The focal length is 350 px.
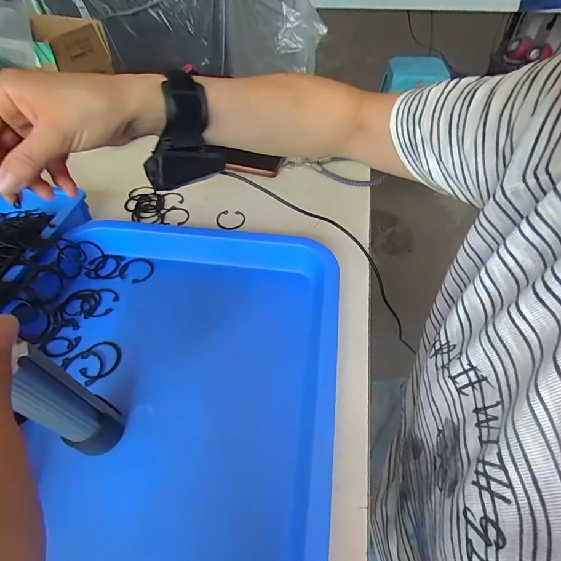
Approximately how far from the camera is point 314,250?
1.186 feet

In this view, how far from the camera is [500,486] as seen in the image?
0.18m

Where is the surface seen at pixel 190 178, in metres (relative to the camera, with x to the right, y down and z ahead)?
(-0.081, -0.093, 0.315)

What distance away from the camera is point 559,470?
0.15 m

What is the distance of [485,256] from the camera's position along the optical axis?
262 mm

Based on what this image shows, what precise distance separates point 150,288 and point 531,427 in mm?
337

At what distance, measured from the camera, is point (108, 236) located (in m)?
0.39

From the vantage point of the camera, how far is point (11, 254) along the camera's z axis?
0.33 meters

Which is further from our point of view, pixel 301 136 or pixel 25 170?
pixel 301 136

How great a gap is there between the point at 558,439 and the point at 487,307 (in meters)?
0.09

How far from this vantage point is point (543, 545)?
0.15 meters

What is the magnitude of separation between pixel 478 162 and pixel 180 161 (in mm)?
240

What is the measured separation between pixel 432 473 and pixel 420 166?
243 millimetres

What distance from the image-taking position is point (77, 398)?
0.750 feet

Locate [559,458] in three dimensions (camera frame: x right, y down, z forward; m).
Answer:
(0.125, 0.080, 0.156)

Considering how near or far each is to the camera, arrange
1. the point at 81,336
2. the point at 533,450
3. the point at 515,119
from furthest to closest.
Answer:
the point at 81,336 > the point at 515,119 > the point at 533,450

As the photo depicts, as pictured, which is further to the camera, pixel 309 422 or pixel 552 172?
pixel 309 422

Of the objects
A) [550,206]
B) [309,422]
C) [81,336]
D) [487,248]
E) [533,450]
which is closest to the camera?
[533,450]

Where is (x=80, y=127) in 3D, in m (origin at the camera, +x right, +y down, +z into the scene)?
(-0.142, -0.109, 0.249)

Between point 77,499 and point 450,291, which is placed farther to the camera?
point 450,291

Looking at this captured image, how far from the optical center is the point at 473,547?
0.18 m

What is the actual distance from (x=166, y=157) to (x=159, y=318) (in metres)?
0.16

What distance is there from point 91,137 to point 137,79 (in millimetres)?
58
